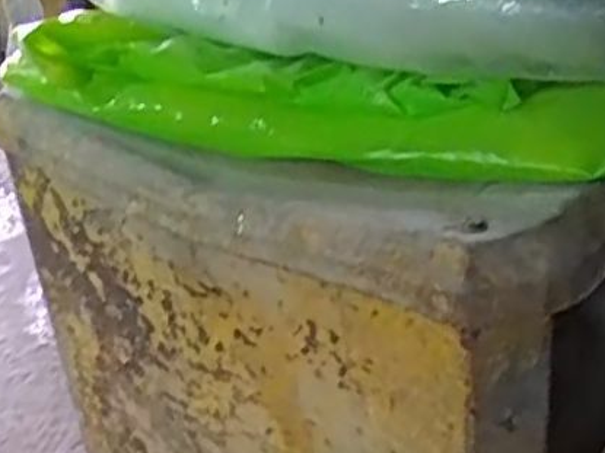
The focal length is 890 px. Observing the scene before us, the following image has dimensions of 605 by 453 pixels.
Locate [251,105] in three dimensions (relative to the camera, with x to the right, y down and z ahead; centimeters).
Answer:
(-3.8, -8.9, 66.0)

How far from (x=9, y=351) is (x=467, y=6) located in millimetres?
1071

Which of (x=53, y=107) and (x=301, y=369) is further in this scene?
(x=53, y=107)

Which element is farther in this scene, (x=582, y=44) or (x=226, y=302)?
(x=226, y=302)

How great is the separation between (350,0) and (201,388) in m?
0.337

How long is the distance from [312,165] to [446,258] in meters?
0.166

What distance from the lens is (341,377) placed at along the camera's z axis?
601 millimetres

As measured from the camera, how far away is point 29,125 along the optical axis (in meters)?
0.753

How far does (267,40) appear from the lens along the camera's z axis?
2.318 feet

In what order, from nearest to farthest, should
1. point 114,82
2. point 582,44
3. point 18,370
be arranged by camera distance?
point 582,44
point 114,82
point 18,370

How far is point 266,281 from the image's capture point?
615 millimetres

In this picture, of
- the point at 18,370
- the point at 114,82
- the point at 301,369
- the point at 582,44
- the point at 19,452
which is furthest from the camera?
the point at 18,370

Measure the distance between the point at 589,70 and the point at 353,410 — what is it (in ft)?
0.884

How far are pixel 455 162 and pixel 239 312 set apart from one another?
0.663 feet

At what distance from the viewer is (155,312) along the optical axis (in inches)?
28.96

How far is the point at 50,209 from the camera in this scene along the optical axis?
795 millimetres

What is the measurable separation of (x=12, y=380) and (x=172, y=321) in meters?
0.670

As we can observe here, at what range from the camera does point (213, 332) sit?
2.263 ft

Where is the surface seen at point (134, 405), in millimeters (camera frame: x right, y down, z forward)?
(-157, 168, 836)

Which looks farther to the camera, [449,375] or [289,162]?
[289,162]

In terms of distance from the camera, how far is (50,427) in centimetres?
119.1

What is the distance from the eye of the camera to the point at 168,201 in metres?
0.639

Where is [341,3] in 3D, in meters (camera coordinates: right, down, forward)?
(0.027, -0.151, 0.602)
